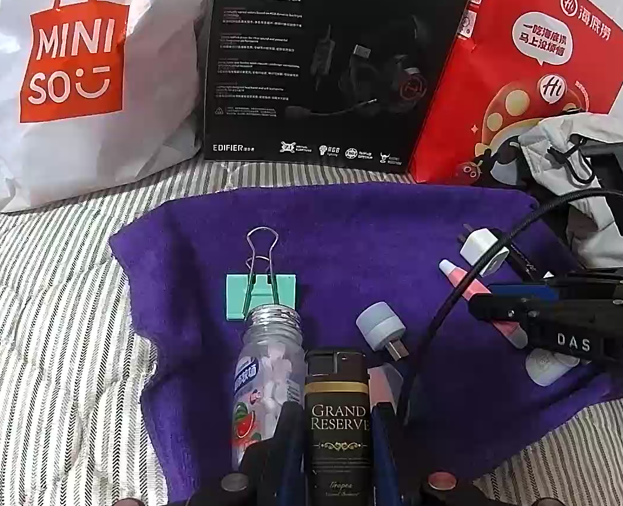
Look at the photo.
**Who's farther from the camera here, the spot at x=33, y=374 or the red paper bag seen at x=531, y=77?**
red paper bag seen at x=531, y=77

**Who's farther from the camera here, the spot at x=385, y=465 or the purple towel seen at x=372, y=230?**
purple towel seen at x=372, y=230

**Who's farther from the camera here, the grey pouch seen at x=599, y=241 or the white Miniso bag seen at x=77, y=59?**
grey pouch

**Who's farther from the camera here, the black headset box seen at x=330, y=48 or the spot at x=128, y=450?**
black headset box seen at x=330, y=48

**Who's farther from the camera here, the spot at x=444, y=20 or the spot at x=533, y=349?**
spot at x=444, y=20

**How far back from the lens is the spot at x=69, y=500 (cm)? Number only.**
12.1

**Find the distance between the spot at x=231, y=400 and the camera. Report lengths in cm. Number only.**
17.3

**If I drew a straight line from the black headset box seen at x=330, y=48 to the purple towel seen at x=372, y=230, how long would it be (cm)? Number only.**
16.5

